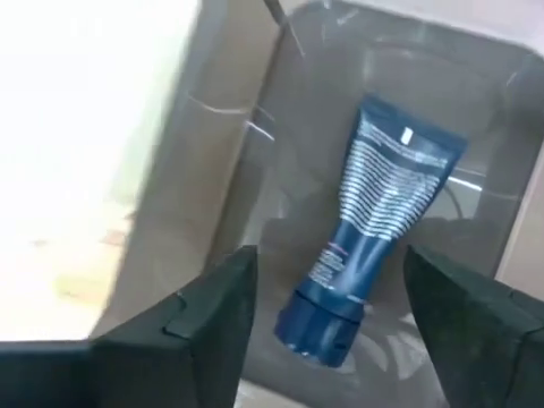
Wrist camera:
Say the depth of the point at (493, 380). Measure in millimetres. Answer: Roughly 64 millimeters.
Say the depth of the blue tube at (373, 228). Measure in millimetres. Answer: Roughly 143 millimeters.
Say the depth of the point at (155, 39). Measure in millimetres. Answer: Roughly 187 millimeters.
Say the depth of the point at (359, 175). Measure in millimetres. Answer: Roughly 151 millimeters.
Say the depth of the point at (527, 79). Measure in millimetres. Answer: Roughly 142 millimeters.
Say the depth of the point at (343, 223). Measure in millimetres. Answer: Roughly 145 millimeters.
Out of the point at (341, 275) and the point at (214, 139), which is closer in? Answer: Going with the point at (341, 275).
